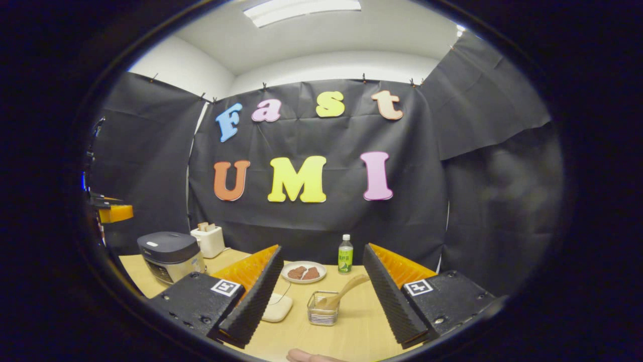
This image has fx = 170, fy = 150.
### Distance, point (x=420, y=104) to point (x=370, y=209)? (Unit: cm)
87.8 centimeters

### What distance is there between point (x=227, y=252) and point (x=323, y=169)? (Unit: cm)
77.7 centimeters

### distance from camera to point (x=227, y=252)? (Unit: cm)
71.0 centimeters

